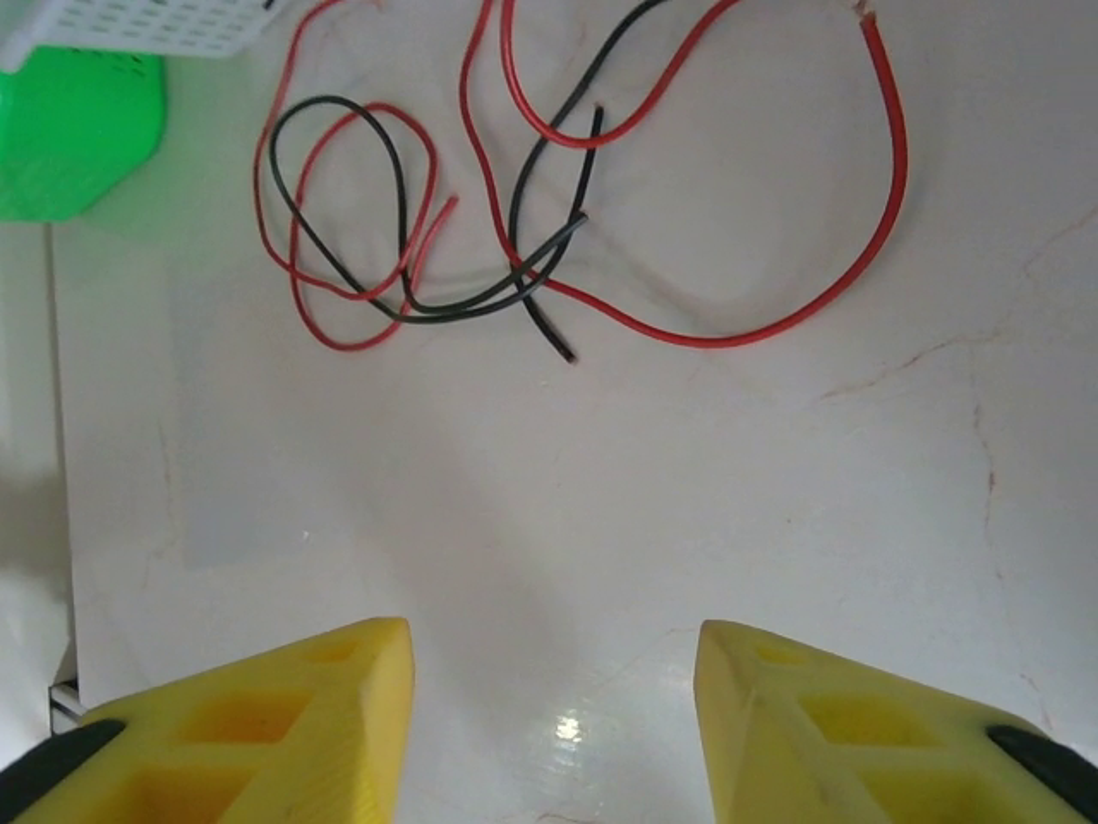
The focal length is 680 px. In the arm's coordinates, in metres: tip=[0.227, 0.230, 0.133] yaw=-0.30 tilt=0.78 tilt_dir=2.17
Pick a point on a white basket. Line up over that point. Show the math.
White basket: at (155, 26)
Where the gripper would land: (817, 527)
Gap right in the picture ≈ -0.274 m
Gap up in the picture ≈ 0.205 m
Picture right, in the arm's axes = (cos(yaw), sin(yaw)) = (cos(-0.30), sin(-0.30)) = (0.955, -0.296)
Picture up, in the arm's axes = (-sin(yaw), cos(yaw)) = (0.296, 0.955)
Move = gap right × picture right + gap up × picture up = -0.274 × (0.955, -0.296) + 0.205 × (0.296, 0.955) = (-0.201, 0.277) m
Target = tip + move = (0.227, 0.230) + (-0.201, 0.277) = (0.026, 0.507) m
Distance to move = √((-0.201)² + 0.277²) = 0.342 m
Lined up to begin with (within 0.02 m)? 0.342 ≥ 0.02, so no
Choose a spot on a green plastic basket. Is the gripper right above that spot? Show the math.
Green plastic basket: at (81, 112)
Where the gripper would land: (817, 527)
Gap right in the picture ≈ -0.388 m
Gap up in the picture ≈ 0.197 m
Picture right, in the arm's axes = (cos(yaw), sin(yaw)) = (cos(-0.30), sin(-0.30)) = (0.955, -0.296)
Picture up, in the arm's axes = (-sin(yaw), cos(yaw)) = (0.296, 0.955)
Move = gap right × picture right + gap up × picture up = -0.388 × (0.955, -0.296) + 0.197 × (0.296, 0.955) = (-0.312, 0.303) m
Target = tip + move = (0.227, 0.230) + (-0.312, 0.303) = (-0.085, 0.533) m
Distance to move = √((-0.312)² + 0.303²) = 0.435 m
Lined up (within 0.02 m)? 0.435 ≥ 0.02, so no
